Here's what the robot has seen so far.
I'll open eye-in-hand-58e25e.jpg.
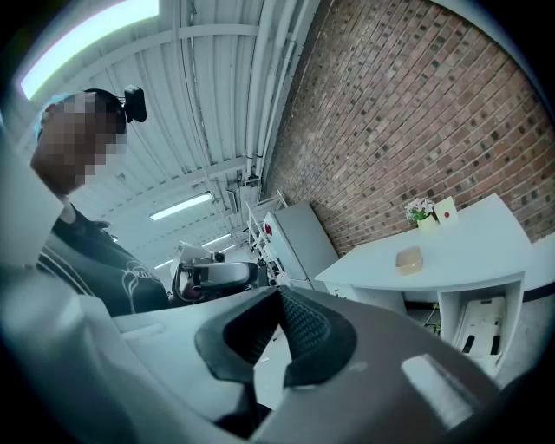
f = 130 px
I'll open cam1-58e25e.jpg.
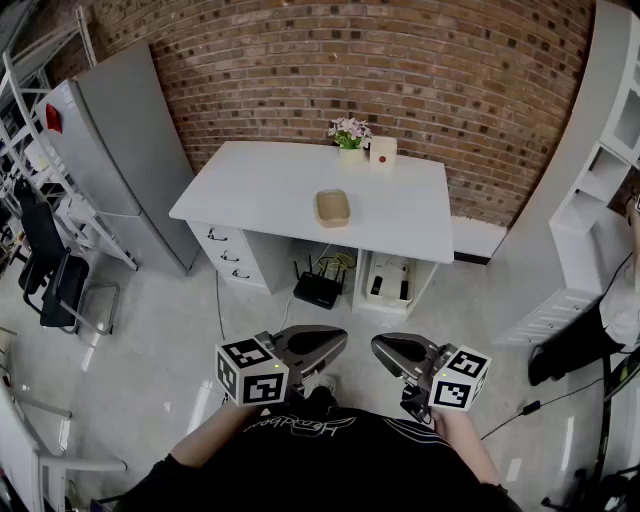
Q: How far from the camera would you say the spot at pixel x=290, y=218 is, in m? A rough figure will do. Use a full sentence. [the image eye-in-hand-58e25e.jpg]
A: The spot at pixel x=290, y=218 has a depth from the camera of 1.5 m.
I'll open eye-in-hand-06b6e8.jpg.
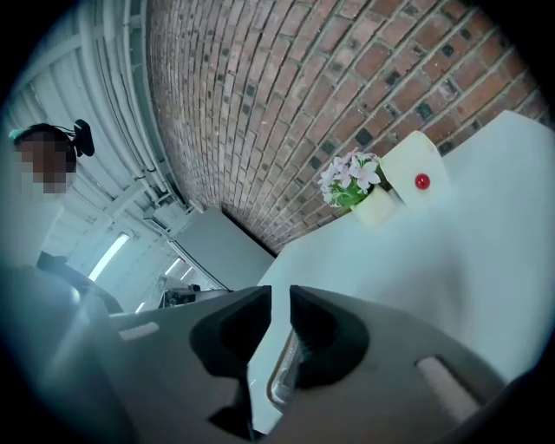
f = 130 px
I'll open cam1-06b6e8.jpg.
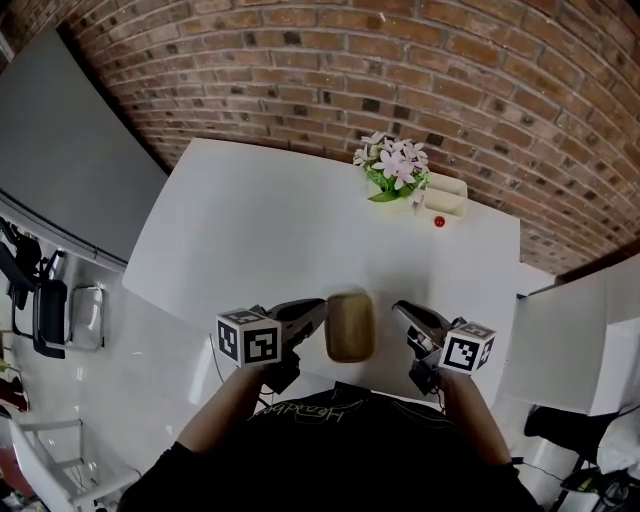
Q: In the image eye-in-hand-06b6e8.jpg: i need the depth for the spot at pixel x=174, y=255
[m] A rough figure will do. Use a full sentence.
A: From where the picture was taken, the spot at pixel x=174, y=255 is about 3.7 m away.
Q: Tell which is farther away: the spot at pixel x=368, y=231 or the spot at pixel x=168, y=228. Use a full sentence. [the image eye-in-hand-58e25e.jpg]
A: Seen from the camera, of the spot at pixel x=368, y=231 and the spot at pixel x=168, y=228 the further one is the spot at pixel x=168, y=228.
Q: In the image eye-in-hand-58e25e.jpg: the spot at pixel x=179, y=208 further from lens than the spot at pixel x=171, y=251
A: nope
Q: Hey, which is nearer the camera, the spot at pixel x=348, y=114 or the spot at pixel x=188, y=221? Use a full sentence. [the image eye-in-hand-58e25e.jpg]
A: Of the spot at pixel x=348, y=114 and the spot at pixel x=188, y=221, the camera is closer to the spot at pixel x=348, y=114.
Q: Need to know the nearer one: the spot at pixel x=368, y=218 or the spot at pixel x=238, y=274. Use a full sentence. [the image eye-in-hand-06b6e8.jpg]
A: From the camera's viewpoint, the closer of the spot at pixel x=368, y=218 and the spot at pixel x=238, y=274 is the spot at pixel x=368, y=218.
